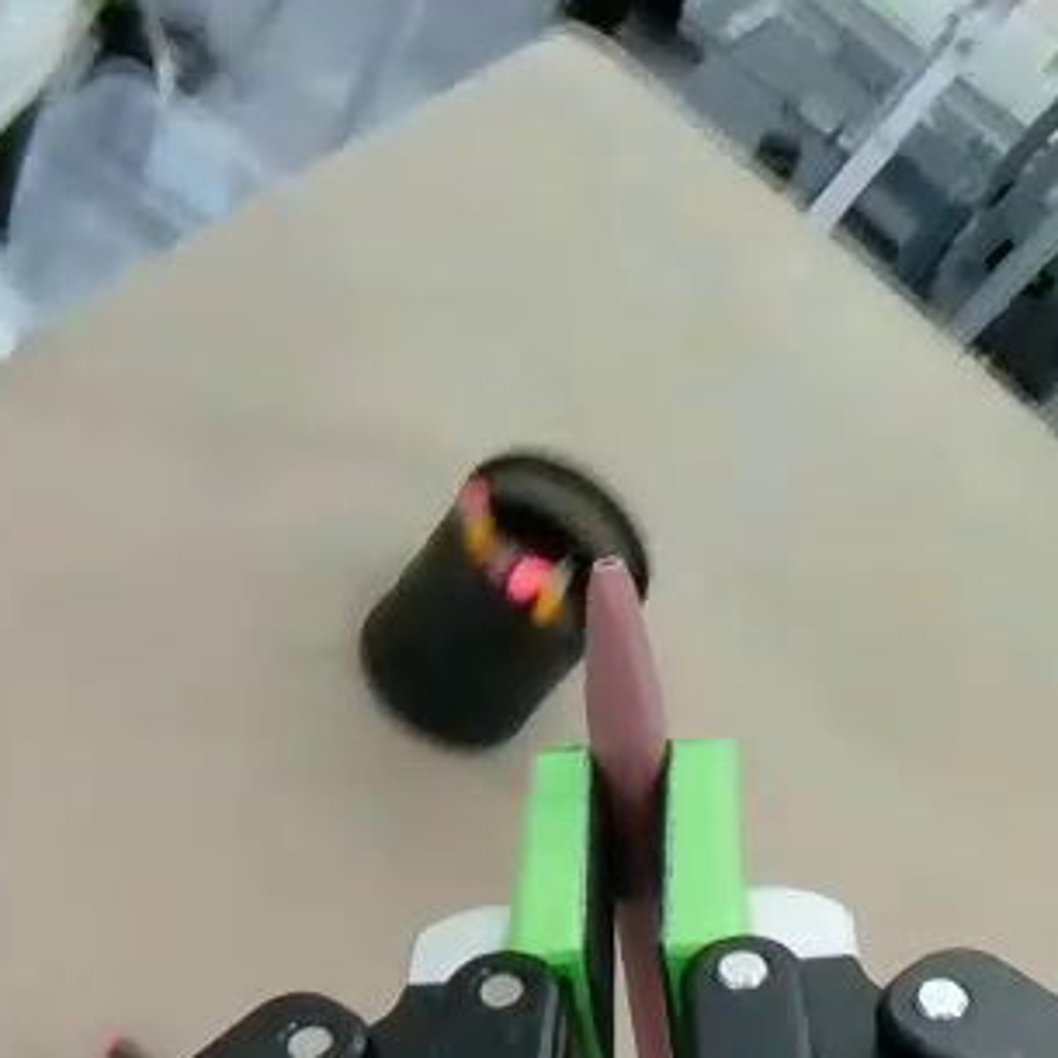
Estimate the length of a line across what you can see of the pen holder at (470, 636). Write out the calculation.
Real size: about 12.3 cm
Edges: (397, 712), (598, 487)
Size in the image = sqrt((598 - 397)^2 + (712 - 487)^2) = 302 px
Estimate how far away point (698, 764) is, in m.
0.154
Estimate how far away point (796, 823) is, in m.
0.589
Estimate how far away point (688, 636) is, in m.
0.626
